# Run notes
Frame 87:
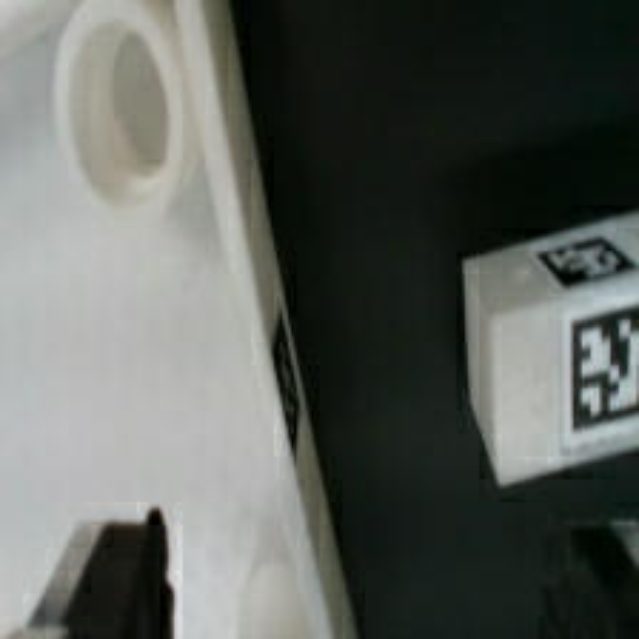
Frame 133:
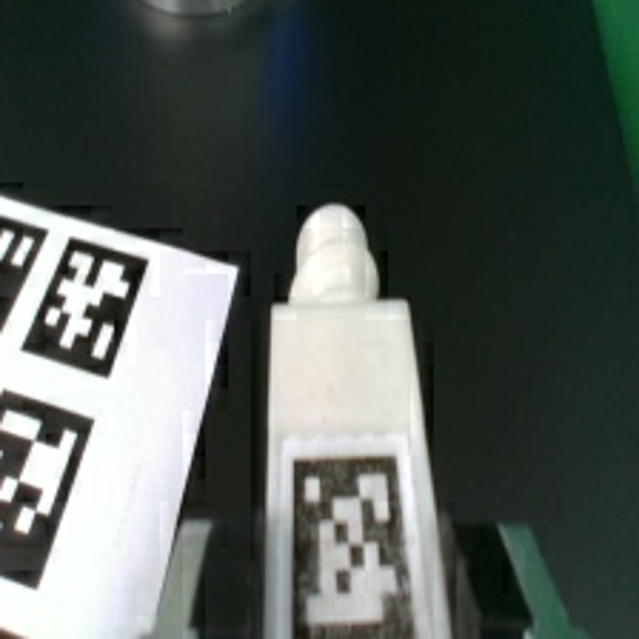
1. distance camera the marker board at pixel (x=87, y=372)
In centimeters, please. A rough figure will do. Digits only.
22
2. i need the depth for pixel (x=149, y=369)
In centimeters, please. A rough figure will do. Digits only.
23
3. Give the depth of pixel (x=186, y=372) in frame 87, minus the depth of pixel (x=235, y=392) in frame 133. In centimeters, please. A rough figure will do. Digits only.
-7
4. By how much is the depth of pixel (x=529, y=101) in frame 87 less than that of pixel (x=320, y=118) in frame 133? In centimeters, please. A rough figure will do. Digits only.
18
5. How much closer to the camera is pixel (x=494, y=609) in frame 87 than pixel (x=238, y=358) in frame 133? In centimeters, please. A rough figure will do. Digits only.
6
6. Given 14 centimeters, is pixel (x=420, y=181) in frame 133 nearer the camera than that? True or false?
false
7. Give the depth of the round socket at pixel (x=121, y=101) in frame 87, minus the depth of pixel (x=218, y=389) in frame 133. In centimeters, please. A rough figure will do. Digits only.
-9
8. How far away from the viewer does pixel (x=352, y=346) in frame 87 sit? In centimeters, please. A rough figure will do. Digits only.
16
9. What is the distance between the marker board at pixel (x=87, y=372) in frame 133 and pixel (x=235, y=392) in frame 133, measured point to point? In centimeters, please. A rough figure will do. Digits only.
7
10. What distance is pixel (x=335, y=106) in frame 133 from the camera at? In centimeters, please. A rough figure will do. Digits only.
32
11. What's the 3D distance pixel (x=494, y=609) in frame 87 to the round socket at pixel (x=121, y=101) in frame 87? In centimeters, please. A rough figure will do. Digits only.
17
